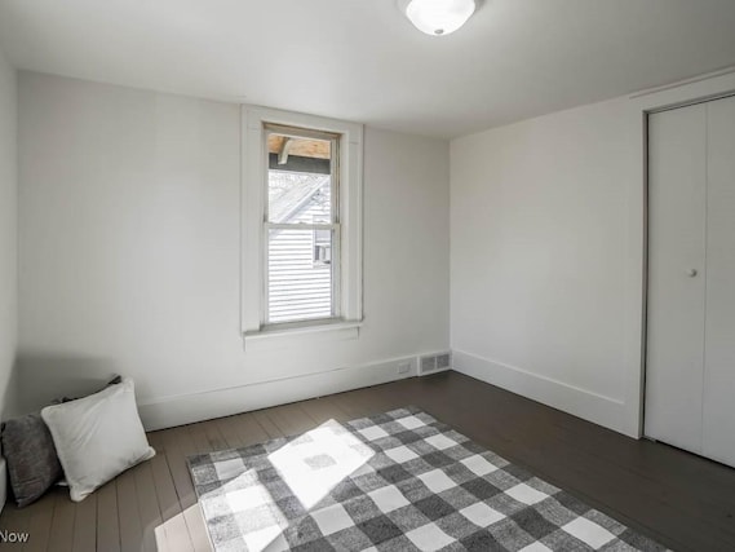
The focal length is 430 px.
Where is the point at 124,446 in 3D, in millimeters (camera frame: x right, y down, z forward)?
(-1419, 997, 2550)

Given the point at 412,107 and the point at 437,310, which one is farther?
the point at 437,310

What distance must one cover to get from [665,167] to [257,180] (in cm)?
292

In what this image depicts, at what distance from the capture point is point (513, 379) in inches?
155

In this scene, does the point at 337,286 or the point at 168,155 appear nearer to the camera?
the point at 168,155

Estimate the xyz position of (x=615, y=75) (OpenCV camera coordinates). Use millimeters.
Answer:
(1548, -1249, 2697)

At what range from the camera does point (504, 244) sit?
13.1ft

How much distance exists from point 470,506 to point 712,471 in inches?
62.4

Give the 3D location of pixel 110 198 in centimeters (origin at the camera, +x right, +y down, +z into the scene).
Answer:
(-173, -52, 294)

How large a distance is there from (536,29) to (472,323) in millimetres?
2815

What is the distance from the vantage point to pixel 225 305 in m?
3.38

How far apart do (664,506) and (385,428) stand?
169 centimetres

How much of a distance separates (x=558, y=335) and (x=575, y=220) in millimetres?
938

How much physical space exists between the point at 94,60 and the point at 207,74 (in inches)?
24.2

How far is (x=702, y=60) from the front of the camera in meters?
2.44

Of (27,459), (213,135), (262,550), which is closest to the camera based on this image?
(262,550)

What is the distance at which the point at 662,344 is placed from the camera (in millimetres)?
2957

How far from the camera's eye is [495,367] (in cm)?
410

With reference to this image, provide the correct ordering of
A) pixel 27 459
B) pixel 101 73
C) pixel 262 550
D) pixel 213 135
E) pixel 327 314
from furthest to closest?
1. pixel 327 314
2. pixel 213 135
3. pixel 101 73
4. pixel 27 459
5. pixel 262 550

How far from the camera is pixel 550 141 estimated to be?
3.52 metres

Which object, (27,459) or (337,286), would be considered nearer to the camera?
(27,459)

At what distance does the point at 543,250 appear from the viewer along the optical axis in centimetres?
365

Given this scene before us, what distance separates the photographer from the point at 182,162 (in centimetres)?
316
